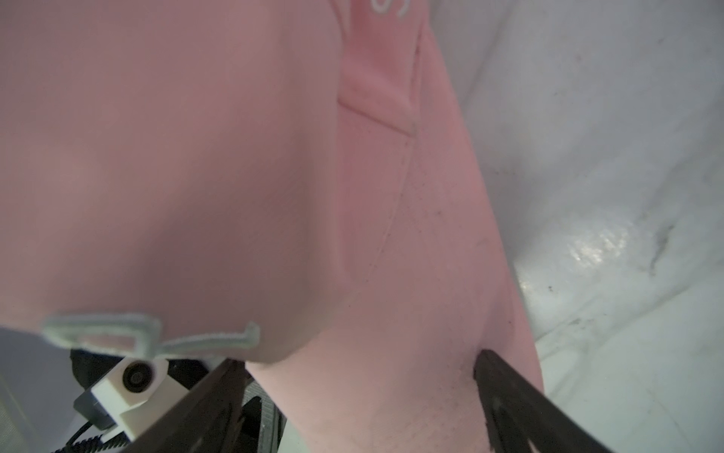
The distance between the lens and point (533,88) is 4.1 inches.
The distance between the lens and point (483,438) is 4.0 inches.
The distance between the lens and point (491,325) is 4.0 inches.
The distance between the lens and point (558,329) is 4.9 inches.
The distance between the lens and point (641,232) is 4.0 inches.
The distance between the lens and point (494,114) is 4.4 inches.
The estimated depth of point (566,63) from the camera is 3.8 inches.
